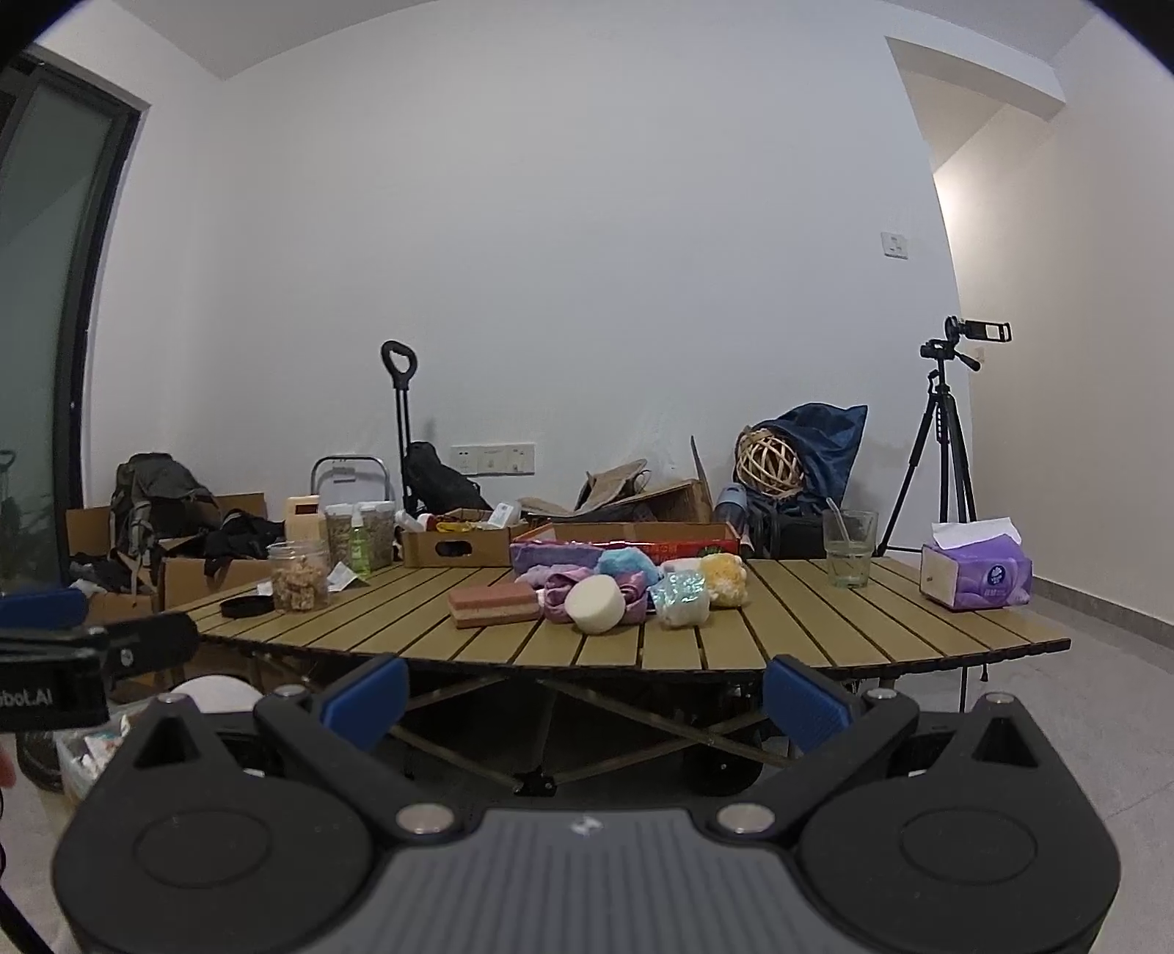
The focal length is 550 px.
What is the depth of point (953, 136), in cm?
208.0
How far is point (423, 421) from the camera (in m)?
1.60
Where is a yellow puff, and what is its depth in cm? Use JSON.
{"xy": [723, 571], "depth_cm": 65.4}
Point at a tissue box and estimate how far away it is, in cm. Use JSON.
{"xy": [988, 574], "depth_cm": 53.5}
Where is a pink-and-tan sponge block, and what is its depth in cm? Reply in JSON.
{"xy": [499, 604], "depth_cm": 63.2}
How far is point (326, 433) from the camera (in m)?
1.63
